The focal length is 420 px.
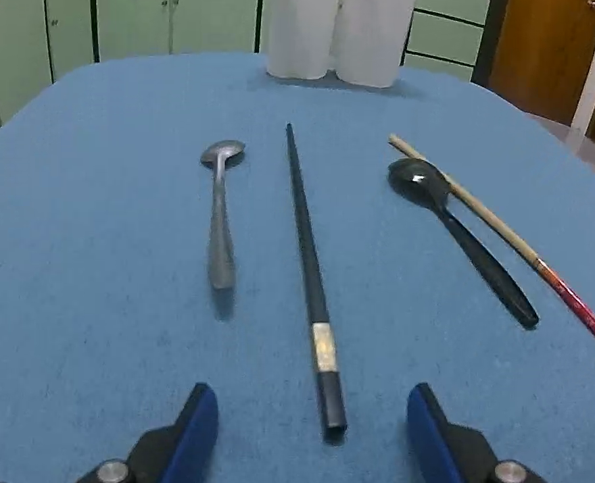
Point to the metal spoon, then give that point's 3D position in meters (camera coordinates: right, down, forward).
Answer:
[220, 215], at (-0.038, -0.013, 0.204)

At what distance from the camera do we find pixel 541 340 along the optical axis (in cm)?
15.7

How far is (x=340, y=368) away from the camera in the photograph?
0.462ft

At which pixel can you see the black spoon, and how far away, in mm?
(460, 235), 209 mm

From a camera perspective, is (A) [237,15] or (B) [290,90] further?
(A) [237,15]

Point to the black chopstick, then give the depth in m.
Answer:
[311,269], 0.175 m

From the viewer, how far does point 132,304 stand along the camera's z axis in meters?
0.16

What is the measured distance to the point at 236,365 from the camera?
139 millimetres

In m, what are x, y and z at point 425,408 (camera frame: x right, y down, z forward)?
(0.035, 0.045, 0.103)

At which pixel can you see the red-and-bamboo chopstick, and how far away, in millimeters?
[531,255], 200 millimeters

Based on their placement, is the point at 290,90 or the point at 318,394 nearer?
the point at 318,394

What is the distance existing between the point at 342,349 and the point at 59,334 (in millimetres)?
111

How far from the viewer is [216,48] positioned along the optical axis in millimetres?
1986

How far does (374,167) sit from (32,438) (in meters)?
0.24

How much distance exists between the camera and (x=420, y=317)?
0.16m

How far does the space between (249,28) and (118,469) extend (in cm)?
216.5

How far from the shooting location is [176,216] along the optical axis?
0.21 meters

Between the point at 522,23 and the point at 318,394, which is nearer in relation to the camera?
the point at 318,394

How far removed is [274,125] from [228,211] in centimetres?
12.4

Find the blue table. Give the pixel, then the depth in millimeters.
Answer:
(40, 323), 145 millimeters

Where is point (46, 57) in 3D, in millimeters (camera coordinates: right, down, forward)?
(-1175, -904, 1555)

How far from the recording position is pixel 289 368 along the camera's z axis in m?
0.14
